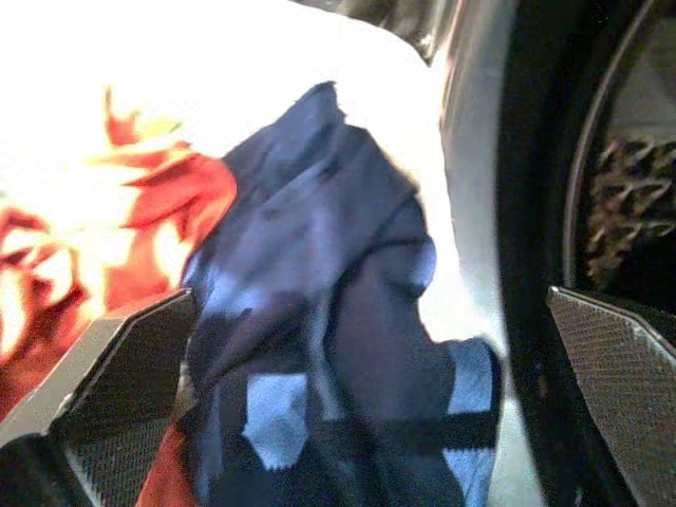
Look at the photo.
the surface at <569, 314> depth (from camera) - 0.091 metres
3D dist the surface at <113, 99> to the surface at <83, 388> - 0.226 metres
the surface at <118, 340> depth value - 0.074 metres
